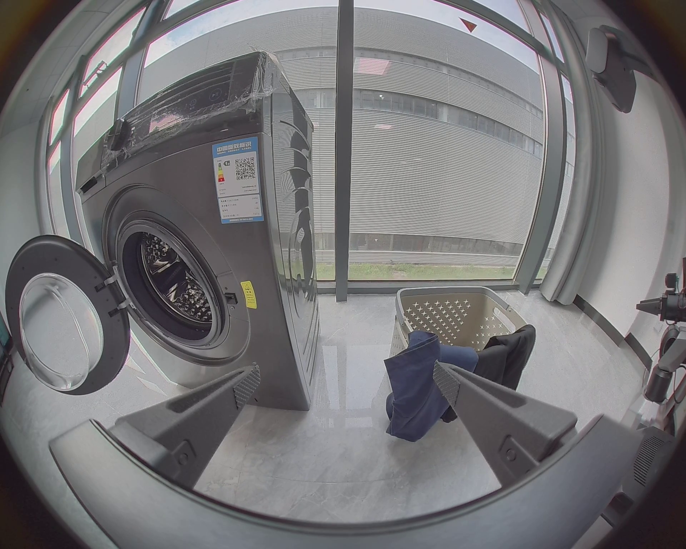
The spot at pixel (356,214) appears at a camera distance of 102cm.
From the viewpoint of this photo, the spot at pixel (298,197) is 38cm away.
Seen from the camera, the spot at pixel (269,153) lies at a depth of 21cm.
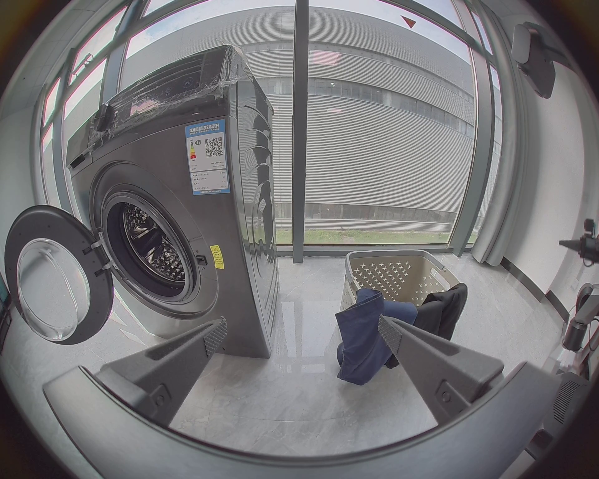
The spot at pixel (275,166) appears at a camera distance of 92cm.
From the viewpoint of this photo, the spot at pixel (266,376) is 46cm away.
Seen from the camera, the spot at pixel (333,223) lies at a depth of 114cm.
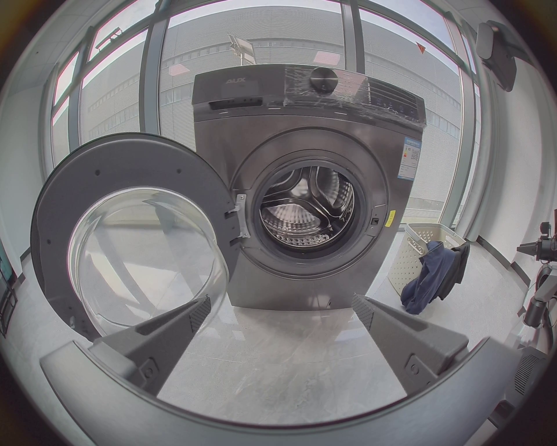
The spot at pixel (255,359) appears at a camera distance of 43cm.
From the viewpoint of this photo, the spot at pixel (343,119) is 27cm away.
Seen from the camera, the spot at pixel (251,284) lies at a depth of 53cm.
